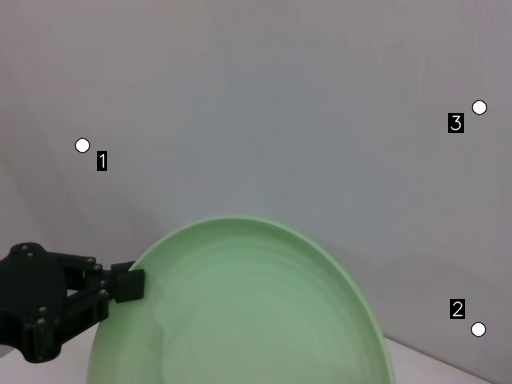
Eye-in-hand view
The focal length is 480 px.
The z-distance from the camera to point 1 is 77.7 centimeters.
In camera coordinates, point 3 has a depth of 33.7 centimeters.
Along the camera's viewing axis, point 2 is 43.4 centimeters out.
